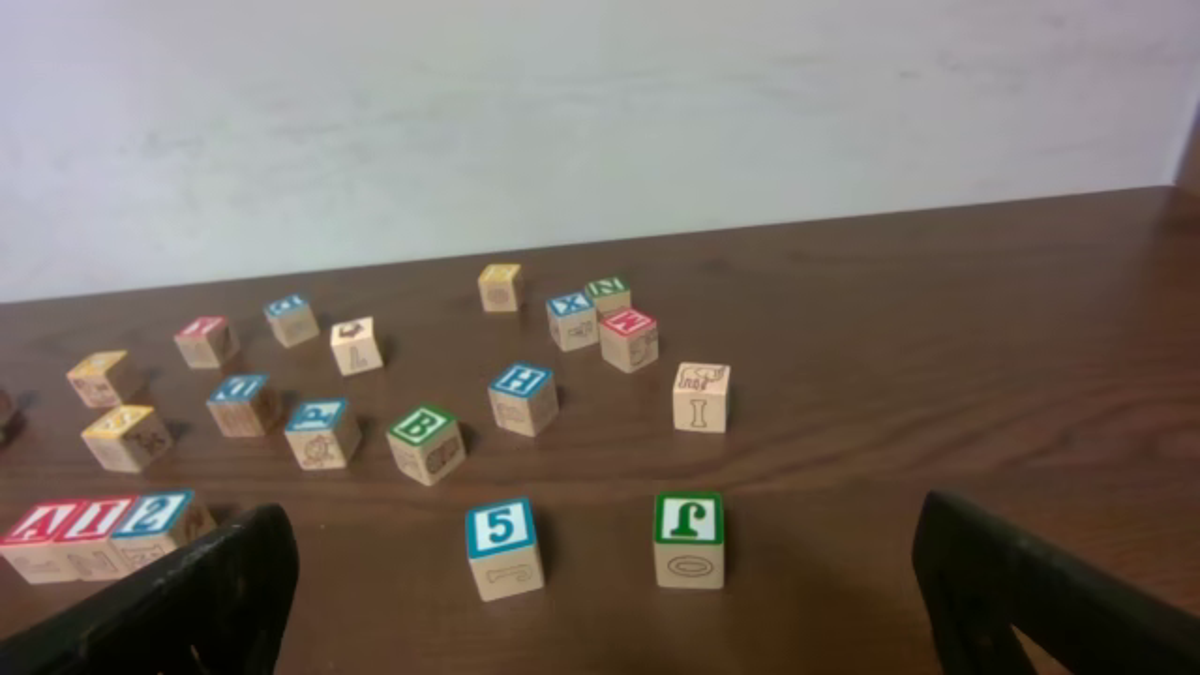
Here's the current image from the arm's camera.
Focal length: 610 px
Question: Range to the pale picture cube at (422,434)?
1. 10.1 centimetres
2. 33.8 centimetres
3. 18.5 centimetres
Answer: 2

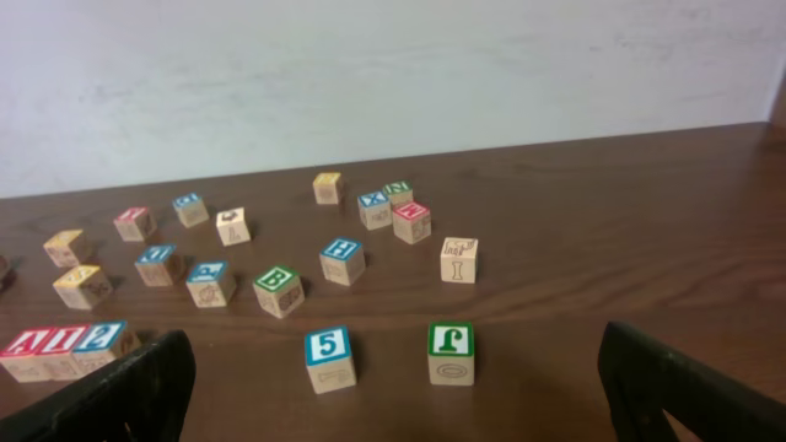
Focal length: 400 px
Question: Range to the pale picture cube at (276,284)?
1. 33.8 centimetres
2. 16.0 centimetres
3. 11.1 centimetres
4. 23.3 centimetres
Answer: 1

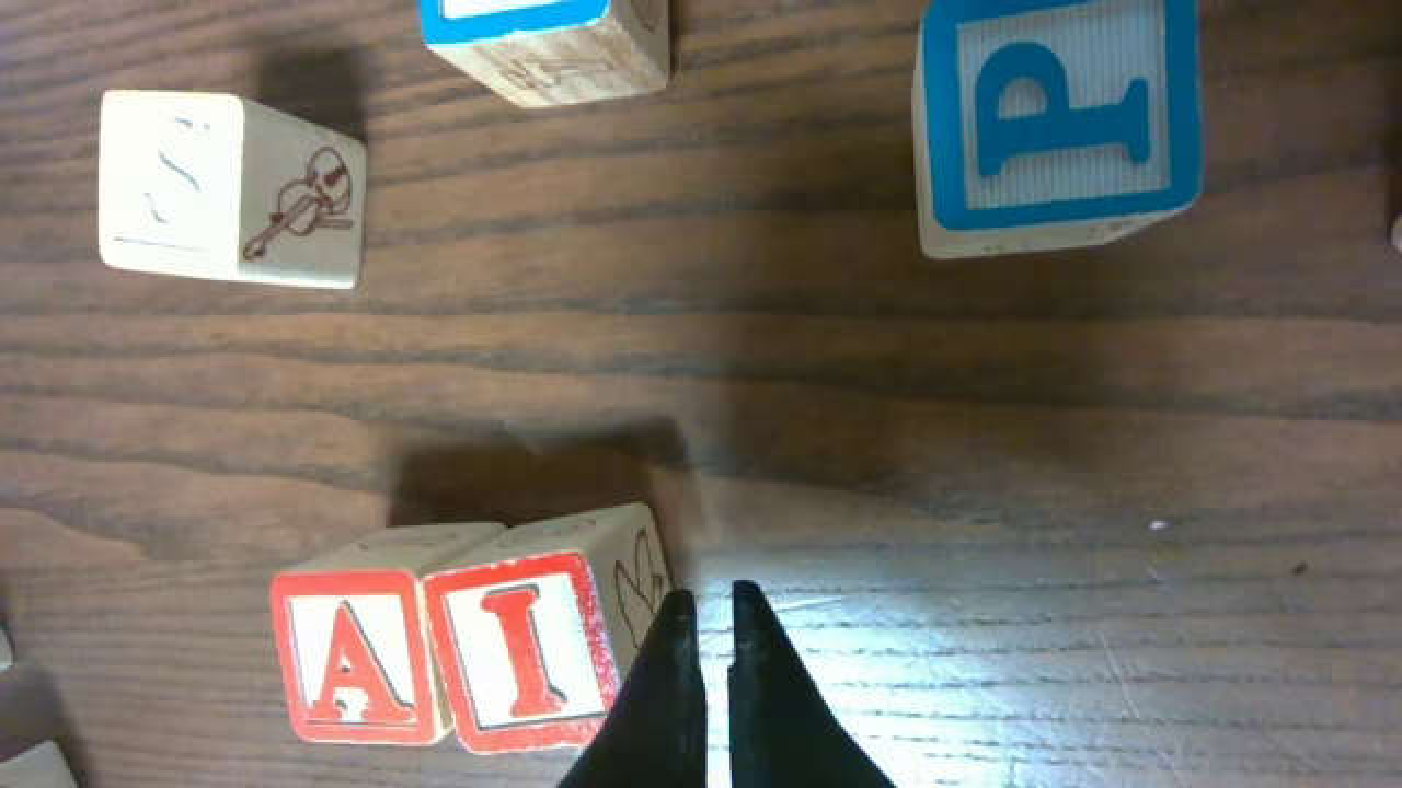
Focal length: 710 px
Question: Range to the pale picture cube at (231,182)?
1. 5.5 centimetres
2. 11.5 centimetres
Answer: 2

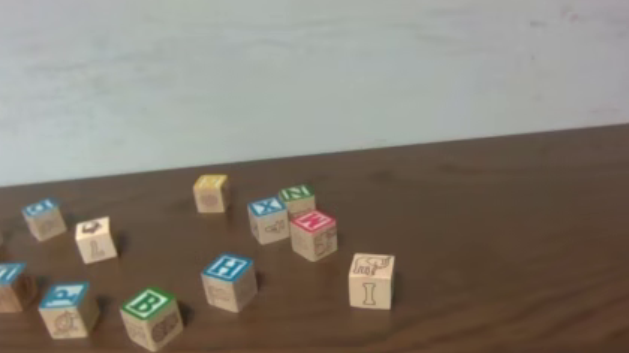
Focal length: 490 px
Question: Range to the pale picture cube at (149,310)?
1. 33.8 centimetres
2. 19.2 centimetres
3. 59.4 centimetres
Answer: 1

